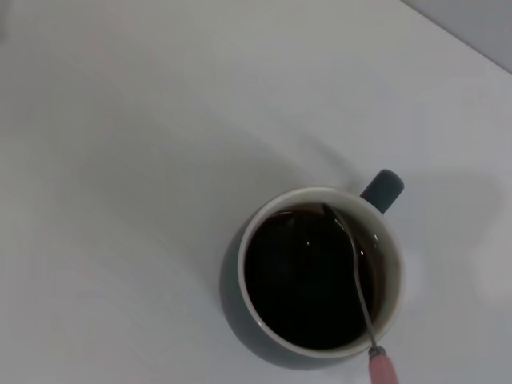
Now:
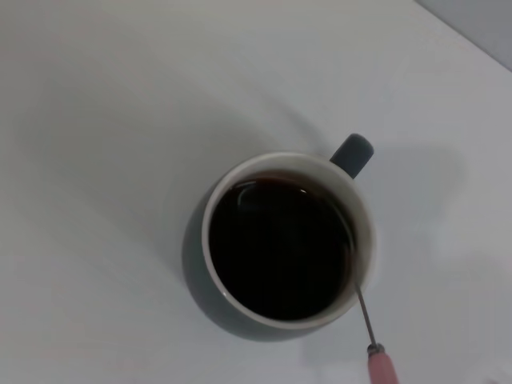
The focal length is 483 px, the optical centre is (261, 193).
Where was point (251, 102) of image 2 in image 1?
[286, 137]
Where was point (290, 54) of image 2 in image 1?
[323, 92]
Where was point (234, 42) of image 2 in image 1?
[270, 81]
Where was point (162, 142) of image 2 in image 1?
[203, 175]
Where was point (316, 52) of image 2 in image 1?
[348, 90]
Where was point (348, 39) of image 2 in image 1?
[378, 77]
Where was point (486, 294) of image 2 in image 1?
out of view
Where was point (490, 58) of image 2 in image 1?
out of view
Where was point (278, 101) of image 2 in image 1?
[311, 136]
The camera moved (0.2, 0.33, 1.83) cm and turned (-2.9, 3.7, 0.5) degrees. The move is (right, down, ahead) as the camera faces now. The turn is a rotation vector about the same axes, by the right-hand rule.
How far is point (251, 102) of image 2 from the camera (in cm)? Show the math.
Match in image 1: (286, 137)
Lens distortion: small
Without the rotation = (286, 137) rotated by (2.9, -3.7, -0.5) degrees = (254, 112)
Parallax in y = 112 − 102 = 10 px
Pixels from centre = 112 − 193 = -81 px
Depth = (focal length × move down − pixels from centre × move ahead) ÷ parallax = (483 × 0.33 − (-81) × 1.83) ÷ 10 = (159.39 − (-148.23)) ÷ 10 = 307.62 ÷ 10 = 30.8 cm
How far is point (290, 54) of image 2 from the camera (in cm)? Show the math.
Match in image 1: (323, 92)
Lens distortion: small
Without the rotation = (323, 92) rotated by (2.9, -3.7, -0.5) degrees = (291, 66)
Parallax in y = 66 − 54 = 12 px
Pixels from centre = 66 − 193 = -127 px
Depth = (focal length × move down − pixels from centre × move ahead) ÷ parallax = (483 × 0.33 − (-127) × 1.83) ÷ 12 = (159.39 − (-232.41)) ÷ 12 = 391.8 ÷ 12 = 32.6 cm
